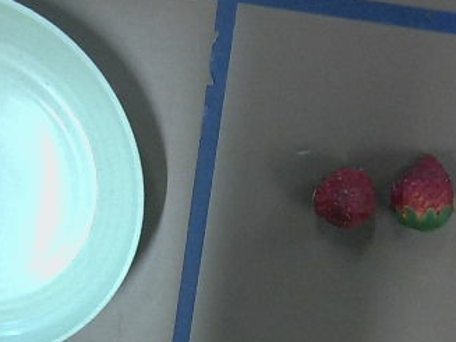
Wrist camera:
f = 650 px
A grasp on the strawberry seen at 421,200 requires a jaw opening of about 1.3 inches.
